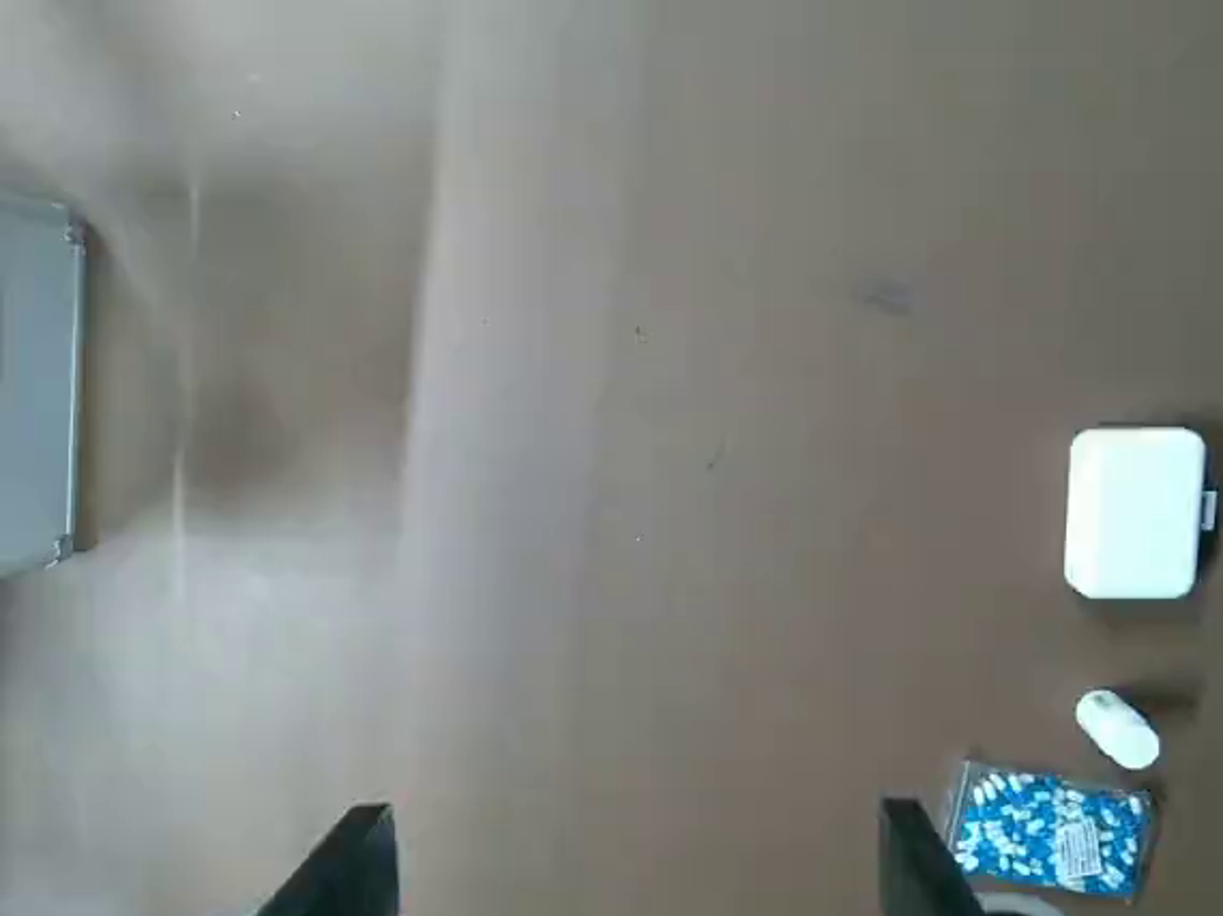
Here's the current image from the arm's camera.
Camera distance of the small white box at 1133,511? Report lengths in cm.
51.7 centimeters.
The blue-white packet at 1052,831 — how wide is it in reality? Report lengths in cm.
8.5 centimeters.
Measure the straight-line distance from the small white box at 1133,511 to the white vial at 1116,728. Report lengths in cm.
14.0 centimeters.
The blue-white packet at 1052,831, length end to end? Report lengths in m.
0.143 meters.
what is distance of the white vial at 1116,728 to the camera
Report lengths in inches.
20.9 inches.
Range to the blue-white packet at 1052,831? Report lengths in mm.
579 millimeters.
